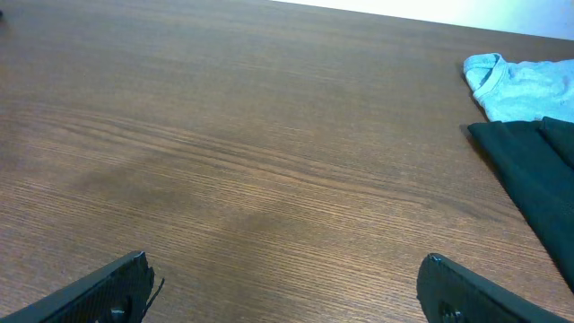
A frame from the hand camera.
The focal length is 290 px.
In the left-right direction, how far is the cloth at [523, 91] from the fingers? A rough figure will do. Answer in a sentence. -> With respect to the gripper tips, the lateral displacement of the cloth at [523, 91] is 313 mm right.
